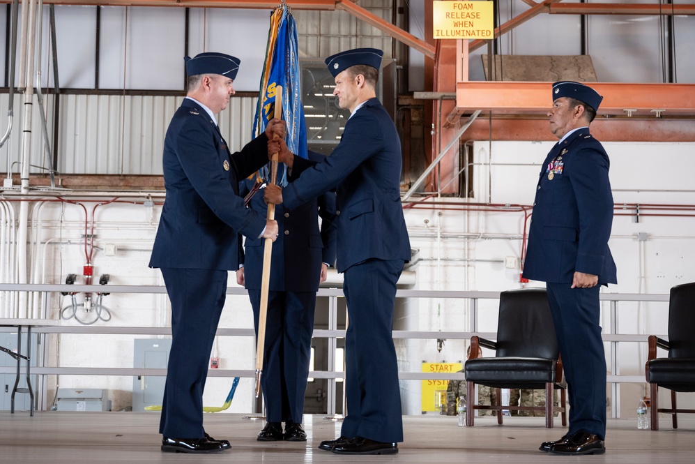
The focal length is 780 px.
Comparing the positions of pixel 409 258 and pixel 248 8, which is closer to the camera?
pixel 409 258

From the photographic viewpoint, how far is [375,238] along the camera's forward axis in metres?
3.11

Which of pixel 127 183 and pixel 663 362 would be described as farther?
pixel 127 183

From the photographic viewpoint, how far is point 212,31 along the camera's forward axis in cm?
1138

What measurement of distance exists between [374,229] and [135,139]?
8869mm

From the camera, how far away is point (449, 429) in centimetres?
469

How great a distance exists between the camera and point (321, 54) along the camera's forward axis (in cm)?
1129

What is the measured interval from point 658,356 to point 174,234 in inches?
294

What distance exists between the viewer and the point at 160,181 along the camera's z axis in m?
11.2

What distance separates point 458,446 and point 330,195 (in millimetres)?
1445

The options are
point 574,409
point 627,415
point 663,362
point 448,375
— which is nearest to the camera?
point 574,409

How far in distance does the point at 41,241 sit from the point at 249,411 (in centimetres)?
373

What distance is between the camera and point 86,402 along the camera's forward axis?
10272 mm

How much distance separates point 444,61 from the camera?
10844mm

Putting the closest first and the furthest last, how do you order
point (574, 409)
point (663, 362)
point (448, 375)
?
point (574, 409) < point (663, 362) < point (448, 375)

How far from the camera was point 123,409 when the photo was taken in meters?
10.7

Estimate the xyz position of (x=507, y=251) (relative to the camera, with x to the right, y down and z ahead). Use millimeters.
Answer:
(2195, 268, 10751)

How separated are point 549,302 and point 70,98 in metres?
9.49

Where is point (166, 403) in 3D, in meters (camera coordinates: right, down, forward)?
(-0.71, 0.67, 3.07)

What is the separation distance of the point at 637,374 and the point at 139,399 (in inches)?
270

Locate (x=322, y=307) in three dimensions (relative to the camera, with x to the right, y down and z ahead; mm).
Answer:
(-445, 1334, 13859)

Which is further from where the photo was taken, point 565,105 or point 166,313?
point 166,313

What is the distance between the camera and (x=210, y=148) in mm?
3154
